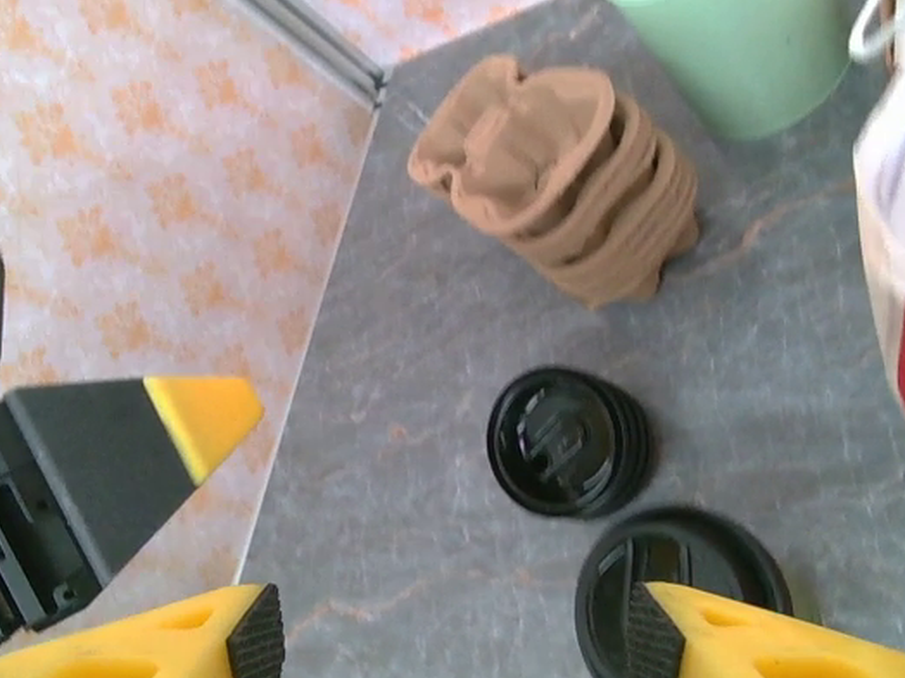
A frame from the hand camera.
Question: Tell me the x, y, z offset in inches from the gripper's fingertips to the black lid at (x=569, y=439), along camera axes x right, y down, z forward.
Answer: (2.8, 0.5, 12.4)

